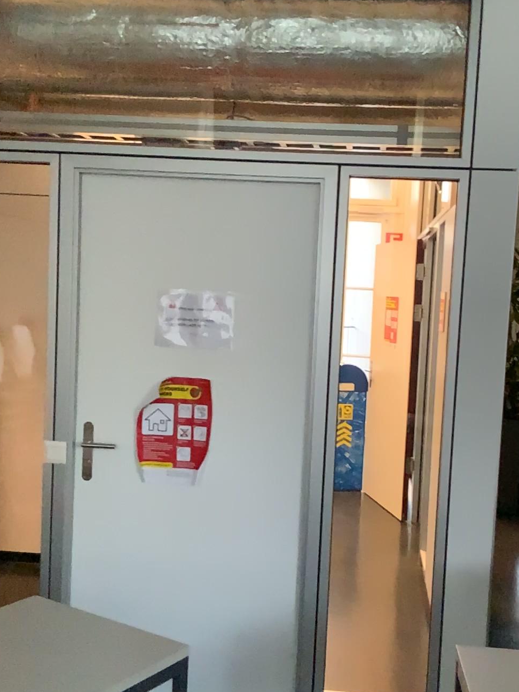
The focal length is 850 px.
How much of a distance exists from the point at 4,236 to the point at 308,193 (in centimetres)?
240

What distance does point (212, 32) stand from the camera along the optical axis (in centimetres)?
343

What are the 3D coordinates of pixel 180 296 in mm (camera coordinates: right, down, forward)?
(-300, -187, 3280)

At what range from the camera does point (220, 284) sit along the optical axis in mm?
3260

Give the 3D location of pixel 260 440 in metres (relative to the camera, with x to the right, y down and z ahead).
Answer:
(0.01, 0.37, 3.29)

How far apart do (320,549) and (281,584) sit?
0.23 m

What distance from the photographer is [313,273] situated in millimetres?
3174

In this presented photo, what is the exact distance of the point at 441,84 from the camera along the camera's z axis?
3.42 metres

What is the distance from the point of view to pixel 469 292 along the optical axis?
3028 millimetres

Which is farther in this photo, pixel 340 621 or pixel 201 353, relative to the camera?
pixel 340 621

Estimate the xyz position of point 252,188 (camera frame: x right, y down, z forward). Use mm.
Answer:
(-24, -590, 3209)

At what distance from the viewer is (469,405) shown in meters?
3.05

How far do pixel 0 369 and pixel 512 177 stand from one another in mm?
3189

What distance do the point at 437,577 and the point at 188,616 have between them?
983 millimetres

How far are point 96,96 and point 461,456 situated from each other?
6.96ft

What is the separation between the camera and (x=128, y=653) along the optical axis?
221 centimetres

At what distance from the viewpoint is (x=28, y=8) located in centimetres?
351

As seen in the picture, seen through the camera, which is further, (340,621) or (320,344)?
(340,621)

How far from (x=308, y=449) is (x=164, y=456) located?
57cm

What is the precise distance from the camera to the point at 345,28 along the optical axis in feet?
10.9
